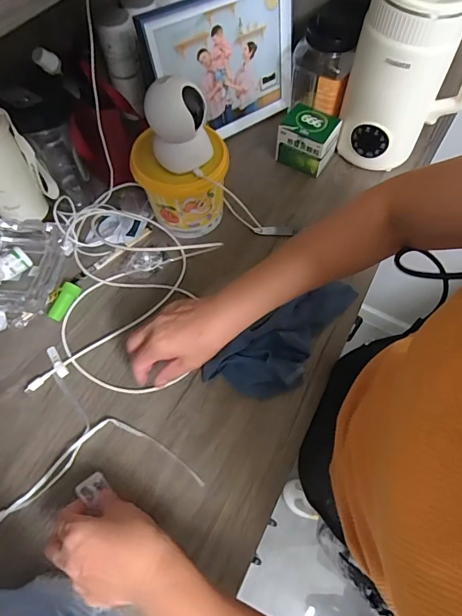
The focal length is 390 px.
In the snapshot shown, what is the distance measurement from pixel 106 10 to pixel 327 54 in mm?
360

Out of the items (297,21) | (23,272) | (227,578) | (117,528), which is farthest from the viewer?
(297,21)

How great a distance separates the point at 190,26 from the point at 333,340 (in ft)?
1.68

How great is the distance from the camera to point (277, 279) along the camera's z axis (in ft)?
1.31

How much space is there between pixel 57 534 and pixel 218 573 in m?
0.17

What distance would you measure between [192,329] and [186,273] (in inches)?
7.74

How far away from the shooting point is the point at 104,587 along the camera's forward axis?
35.4 centimetres

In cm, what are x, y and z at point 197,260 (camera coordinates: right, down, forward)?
(-4.8, -7.6, 60.7)

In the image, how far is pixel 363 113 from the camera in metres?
0.60

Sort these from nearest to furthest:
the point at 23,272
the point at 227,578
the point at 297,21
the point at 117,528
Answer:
1. the point at 117,528
2. the point at 227,578
3. the point at 23,272
4. the point at 297,21

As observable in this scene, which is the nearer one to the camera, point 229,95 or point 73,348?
point 73,348

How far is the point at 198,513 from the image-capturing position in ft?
1.50

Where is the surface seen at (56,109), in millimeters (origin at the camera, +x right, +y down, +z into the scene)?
(-237, -278, 546)

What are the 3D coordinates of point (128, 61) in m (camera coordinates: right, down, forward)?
(-0.174, -0.429, 0.667)

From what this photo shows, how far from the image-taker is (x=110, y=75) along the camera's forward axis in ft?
2.20

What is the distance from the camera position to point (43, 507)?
0.47m

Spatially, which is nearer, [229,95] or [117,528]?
[117,528]

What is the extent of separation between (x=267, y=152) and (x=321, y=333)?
1.246 feet

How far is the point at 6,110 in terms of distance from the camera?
0.51m

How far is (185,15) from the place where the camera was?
1.807 feet

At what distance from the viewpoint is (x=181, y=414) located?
1.678 ft

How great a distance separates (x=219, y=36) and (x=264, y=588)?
56.31 inches
